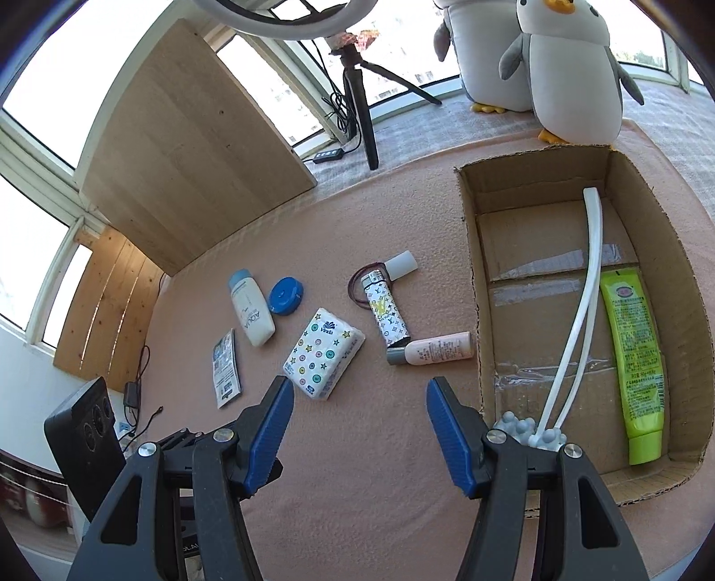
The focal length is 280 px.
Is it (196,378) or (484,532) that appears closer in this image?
(484,532)

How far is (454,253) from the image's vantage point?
0.248 meters

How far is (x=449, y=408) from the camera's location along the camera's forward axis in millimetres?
89

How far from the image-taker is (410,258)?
25.8 centimetres

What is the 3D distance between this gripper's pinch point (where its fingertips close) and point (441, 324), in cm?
12.4

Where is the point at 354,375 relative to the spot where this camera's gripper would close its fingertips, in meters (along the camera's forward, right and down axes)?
(0.123, -0.005, 0.024)

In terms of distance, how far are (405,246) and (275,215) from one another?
0.284 meters

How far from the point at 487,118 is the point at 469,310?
309 mm

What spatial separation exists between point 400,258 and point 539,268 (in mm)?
132

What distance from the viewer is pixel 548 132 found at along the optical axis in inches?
8.82

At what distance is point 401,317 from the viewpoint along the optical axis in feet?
0.811

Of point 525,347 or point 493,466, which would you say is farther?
point 525,347

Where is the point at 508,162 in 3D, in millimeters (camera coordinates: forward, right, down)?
(185, 128, -127)

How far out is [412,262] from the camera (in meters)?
0.258

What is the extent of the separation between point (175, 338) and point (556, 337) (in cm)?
63.7

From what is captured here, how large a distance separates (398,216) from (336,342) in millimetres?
164

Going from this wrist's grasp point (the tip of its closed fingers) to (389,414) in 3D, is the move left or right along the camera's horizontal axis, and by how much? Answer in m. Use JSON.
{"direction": "right", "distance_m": 0.024}

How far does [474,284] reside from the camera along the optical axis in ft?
0.525

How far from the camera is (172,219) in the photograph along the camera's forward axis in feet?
1.622

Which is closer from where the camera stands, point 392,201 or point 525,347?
point 525,347

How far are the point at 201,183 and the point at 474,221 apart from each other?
479mm

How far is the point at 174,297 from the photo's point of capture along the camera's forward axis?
58.7 cm

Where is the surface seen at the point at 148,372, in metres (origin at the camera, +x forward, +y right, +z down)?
(0.535, -0.534, 0.156)

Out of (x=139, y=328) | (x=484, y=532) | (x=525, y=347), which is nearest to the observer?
(x=484, y=532)

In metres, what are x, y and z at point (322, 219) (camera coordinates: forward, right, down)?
(0.375, -0.052, -0.129)

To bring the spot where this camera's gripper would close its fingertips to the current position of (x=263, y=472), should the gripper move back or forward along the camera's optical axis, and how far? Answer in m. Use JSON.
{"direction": "back", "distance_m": 0.059}

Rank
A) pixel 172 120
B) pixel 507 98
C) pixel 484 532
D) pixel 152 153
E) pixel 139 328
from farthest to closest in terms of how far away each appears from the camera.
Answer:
1. pixel 139 328
2. pixel 152 153
3. pixel 172 120
4. pixel 507 98
5. pixel 484 532
